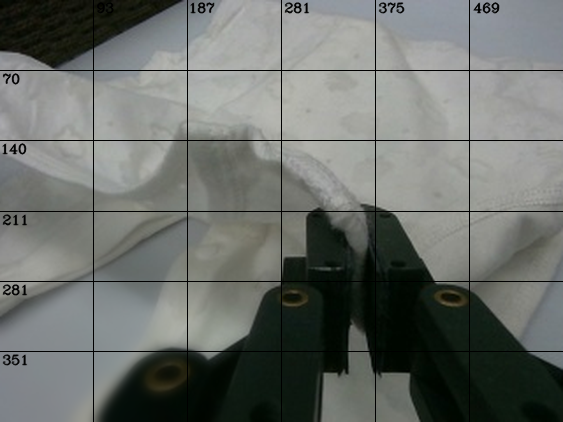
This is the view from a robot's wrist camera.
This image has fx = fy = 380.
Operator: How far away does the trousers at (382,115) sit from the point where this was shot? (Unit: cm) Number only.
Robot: 17.1
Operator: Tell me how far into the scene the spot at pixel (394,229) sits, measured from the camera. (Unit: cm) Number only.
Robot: 9.0
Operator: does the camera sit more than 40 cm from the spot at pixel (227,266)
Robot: No
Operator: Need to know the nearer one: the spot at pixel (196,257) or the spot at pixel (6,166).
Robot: spot at pixel (196,257)
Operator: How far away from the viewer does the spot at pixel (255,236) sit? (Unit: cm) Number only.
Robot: 16.1
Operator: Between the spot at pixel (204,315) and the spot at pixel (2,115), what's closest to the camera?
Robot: spot at pixel (204,315)
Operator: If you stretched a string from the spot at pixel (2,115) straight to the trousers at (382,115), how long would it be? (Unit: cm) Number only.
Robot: 15.9
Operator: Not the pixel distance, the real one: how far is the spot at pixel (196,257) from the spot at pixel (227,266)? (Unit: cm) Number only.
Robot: 1.8
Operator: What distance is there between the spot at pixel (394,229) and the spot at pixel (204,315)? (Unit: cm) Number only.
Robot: 7.9
